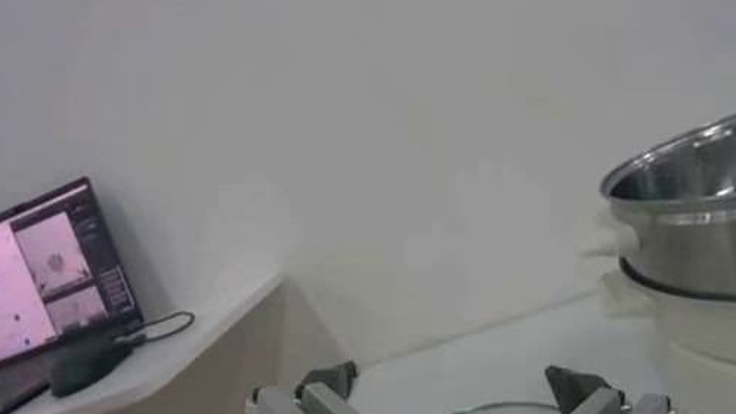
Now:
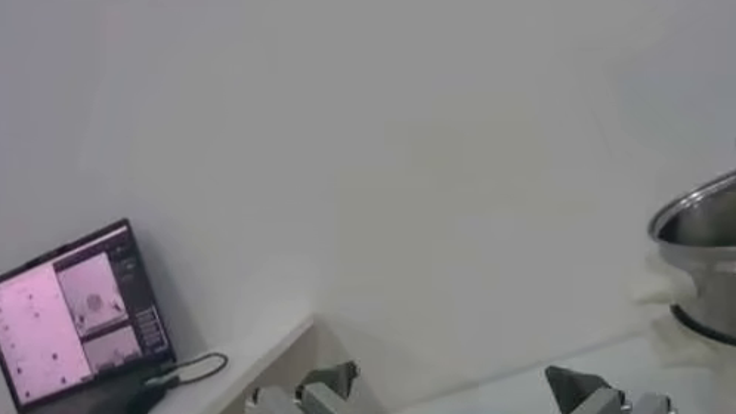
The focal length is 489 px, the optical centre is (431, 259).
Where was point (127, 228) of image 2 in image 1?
[88, 186]
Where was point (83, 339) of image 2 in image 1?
[46, 299]
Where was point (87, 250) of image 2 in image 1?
[46, 209]
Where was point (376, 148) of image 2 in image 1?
[342, 107]
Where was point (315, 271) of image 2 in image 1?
[282, 231]
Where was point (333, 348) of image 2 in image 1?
[301, 307]
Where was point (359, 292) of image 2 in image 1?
[327, 251]
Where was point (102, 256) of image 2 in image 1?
[62, 215]
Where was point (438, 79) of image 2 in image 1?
[404, 37]
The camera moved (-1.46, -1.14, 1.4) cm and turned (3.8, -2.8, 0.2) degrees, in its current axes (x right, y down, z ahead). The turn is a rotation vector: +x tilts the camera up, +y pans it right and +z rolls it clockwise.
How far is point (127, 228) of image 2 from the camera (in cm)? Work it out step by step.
In image 1: (88, 186)
Lens distortion: small
Without the rotation = (88, 186) rotated by (-3.8, 2.8, -0.2) degrees = (125, 222)
Disparity in y = 222 - 228 = -6 px, too small to triangulate
Estimated depth ≈ 84.0 cm
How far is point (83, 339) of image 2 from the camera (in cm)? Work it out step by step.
In image 1: (46, 299)
Lens distortion: small
Without the rotation = (46, 299) rotated by (-3.8, 2.8, -0.2) degrees = (81, 331)
Disparity in y = 331 - 339 = -8 px, too small to triangulate
Estimated depth ≈ 88.4 cm
